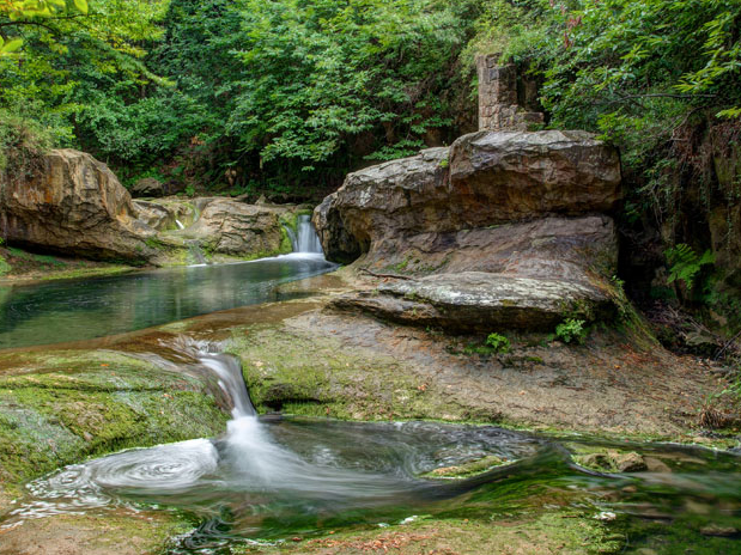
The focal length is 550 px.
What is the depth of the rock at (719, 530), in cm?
334.2
